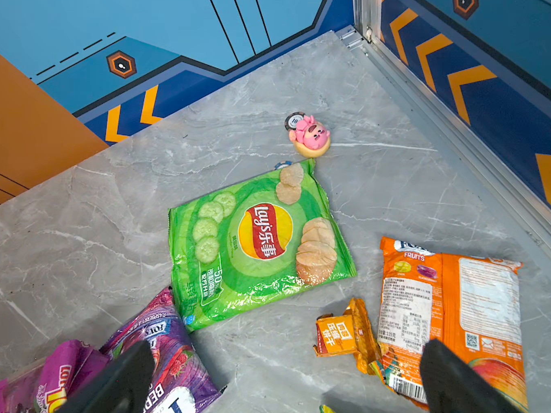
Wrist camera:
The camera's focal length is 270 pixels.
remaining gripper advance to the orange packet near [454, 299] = 5 inches
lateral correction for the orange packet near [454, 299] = Right
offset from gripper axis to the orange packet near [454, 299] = Right 6 inches and down 4 inches
